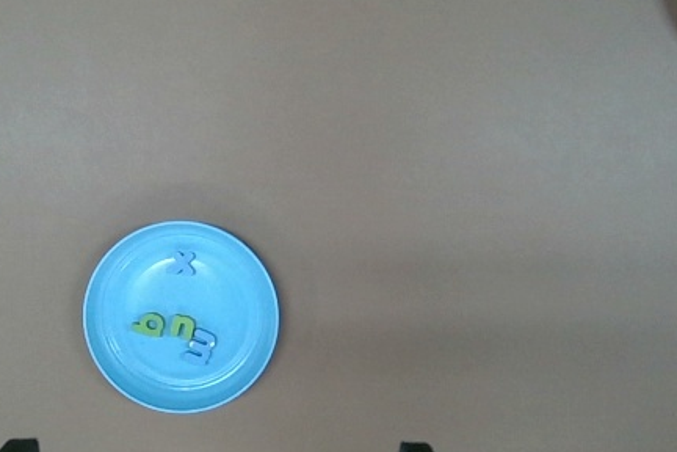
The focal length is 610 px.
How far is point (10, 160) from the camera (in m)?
0.62
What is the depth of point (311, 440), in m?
0.66
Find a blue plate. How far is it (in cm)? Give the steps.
Location: (181, 309)
Edges: (83, 317), (278, 317)
Span in pixels = 278 - 83 = 195 px
Actual span: about 19.9 cm
Depth = focal length * actual span / span in pixels = 610 * 19.9 / 195 = 62.3 cm
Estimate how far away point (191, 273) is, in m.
0.64
